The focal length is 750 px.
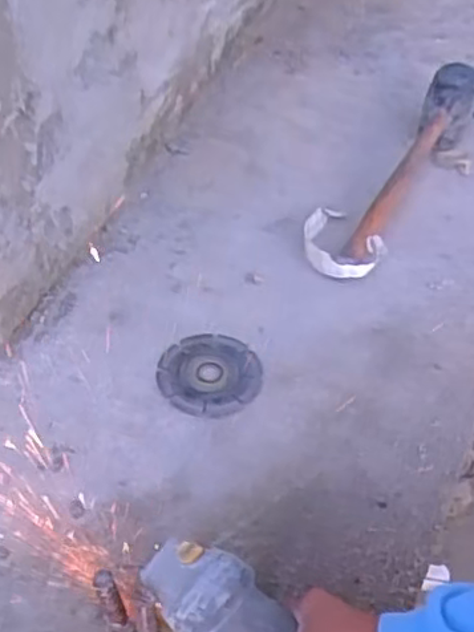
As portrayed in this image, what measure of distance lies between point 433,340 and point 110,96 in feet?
1.358

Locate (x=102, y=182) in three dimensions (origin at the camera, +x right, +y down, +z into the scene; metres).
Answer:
(-0.145, -0.140, 0.853)

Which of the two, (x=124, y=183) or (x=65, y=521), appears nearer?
(x=65, y=521)

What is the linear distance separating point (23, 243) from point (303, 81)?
53.0cm

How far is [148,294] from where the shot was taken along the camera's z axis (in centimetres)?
83.7

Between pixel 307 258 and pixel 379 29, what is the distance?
18.77 inches

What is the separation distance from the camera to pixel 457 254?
90.0 centimetres

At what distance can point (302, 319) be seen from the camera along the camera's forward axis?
2.665ft

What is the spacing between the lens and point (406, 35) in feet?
3.782

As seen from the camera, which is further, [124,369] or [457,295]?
[457,295]

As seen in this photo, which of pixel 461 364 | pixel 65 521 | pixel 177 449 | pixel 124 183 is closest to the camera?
pixel 65 521

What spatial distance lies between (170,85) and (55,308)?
0.299 m

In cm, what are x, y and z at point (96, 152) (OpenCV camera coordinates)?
(-14.5, -16.5, 81.8)

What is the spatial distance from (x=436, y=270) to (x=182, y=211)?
0.981 ft

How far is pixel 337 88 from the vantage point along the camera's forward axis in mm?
1101

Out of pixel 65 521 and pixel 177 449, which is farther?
pixel 177 449

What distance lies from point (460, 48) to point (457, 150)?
0.218 m

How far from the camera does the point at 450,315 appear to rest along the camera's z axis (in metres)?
0.830

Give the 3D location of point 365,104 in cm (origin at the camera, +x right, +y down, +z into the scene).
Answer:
(16.9, -27.2, 105.6)

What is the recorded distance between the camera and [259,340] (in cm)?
79.0

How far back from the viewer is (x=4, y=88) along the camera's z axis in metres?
0.643

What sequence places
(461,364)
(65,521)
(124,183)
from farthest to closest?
(124,183)
(461,364)
(65,521)

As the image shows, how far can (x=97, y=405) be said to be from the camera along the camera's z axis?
730 millimetres
